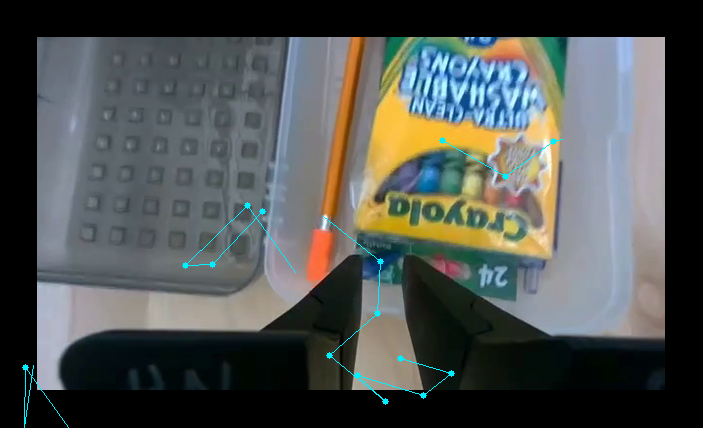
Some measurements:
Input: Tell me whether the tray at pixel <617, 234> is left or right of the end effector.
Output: right
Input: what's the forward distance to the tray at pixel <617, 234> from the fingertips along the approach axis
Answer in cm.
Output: 4.0
